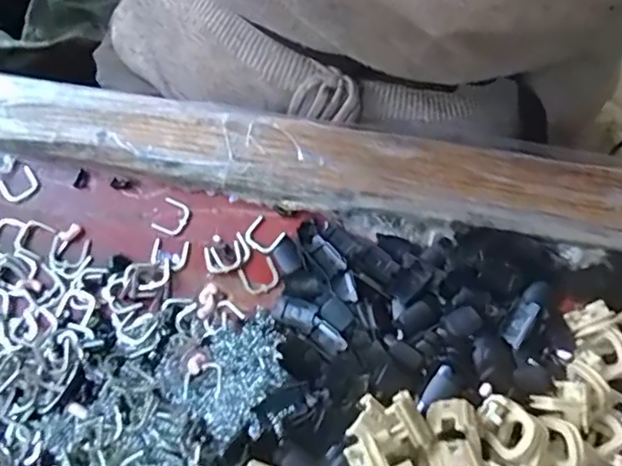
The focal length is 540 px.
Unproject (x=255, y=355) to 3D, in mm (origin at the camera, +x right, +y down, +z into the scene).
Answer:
(-27, 61, 268)

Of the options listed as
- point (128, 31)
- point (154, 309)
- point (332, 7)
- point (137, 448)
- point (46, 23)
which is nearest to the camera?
point (332, 7)

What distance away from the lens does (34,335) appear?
278 mm

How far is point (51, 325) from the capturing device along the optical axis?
0.908ft

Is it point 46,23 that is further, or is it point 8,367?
point 46,23

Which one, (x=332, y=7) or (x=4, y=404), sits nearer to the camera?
(x=332, y=7)

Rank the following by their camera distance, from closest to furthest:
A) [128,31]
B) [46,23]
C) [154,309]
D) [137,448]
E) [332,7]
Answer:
[332,7]
[137,448]
[154,309]
[128,31]
[46,23]

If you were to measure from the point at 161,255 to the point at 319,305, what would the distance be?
9.0 cm

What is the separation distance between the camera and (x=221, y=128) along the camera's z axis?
296 millimetres

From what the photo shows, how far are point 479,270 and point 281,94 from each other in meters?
0.146

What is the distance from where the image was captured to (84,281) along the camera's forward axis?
28.7 centimetres

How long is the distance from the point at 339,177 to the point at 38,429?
0.194 meters

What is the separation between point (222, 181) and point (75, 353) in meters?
0.114

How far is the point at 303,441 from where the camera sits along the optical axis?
243mm

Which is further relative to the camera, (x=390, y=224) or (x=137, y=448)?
(x=390, y=224)

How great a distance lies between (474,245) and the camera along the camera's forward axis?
0.282 meters

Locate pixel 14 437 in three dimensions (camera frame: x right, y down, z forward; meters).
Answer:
(-0.141, 0.098, 0.258)

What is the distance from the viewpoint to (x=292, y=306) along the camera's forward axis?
279 mm

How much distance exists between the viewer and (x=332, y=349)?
265 millimetres

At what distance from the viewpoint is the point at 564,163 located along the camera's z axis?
0.286 m

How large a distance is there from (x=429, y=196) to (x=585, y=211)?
0.081m

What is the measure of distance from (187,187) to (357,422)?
0.519 ft

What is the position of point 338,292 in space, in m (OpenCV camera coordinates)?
(0.014, 0.031, 0.277)
